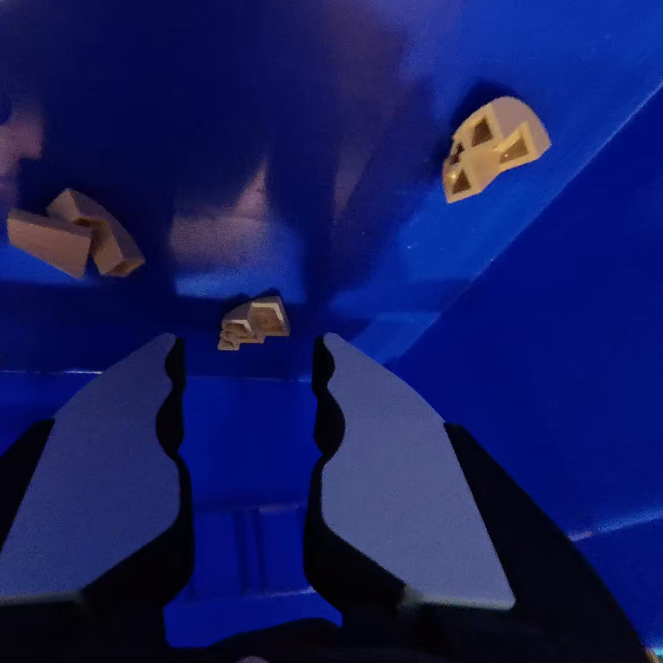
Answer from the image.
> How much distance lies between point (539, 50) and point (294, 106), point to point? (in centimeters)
I get 4.7 cm.
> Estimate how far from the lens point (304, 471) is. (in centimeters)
Maybe 16.2 cm.
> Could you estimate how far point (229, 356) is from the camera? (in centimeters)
Roughly 15.7 cm.
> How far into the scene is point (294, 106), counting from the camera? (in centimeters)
9.4 cm, roughly.
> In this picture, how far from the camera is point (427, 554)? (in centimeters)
I'd estimate 6.9 cm.
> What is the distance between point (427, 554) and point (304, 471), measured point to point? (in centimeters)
Close to 9.8 cm.
